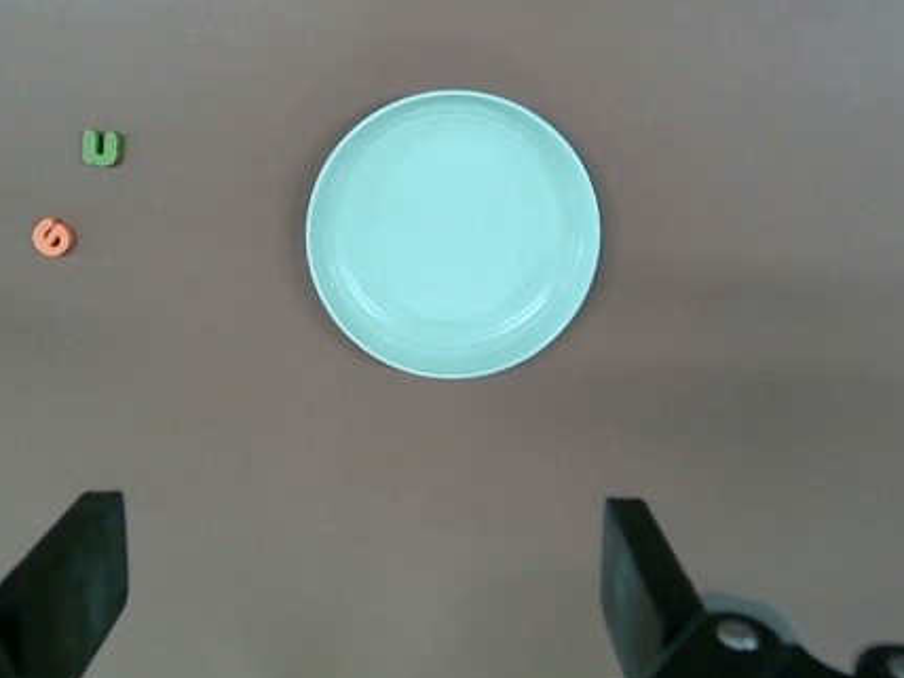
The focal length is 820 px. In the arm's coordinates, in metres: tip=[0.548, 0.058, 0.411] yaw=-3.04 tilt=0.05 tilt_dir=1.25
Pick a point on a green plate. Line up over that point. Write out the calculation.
Green plate: pixel (457, 237)
Spot straight below the gripper: (415, 211)
Gap right in the picture ≈ 0.029 m
Gap up in the picture ≈ -0.018 m
Picture right, in the arm's axes = (cos(yaw), sin(yaw)) = (cos(-3.04), sin(-3.04)) = (-0.995, -0.101)
Picture up, in the arm's axes = (-sin(yaw), cos(yaw)) = (0.101, -0.995)
Move = gap right · picture right + gap up · picture up = 0.029 · (-0.995, -0.101) + (-0.018) · (0.101, -0.995) = (-0.031, 0.015) m
Target = tip + move = (0.548, 0.058) + (-0.031, 0.015) = (0.517, 0.073) m
Length of the move = √((-0.031)² + 0.015²) = 0.034 m
Lined up before moving (within 0.02 m)? 0.034 ≥ 0.02, so no
